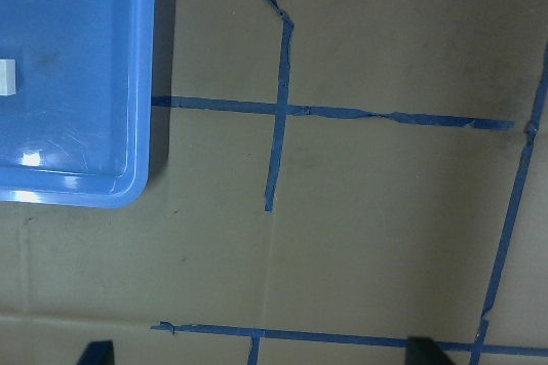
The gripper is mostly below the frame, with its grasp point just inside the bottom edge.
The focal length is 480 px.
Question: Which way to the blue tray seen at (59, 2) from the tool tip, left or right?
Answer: left

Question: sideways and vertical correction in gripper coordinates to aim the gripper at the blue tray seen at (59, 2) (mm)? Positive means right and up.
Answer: -158, 183

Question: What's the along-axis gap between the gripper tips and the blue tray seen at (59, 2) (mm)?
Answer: 287

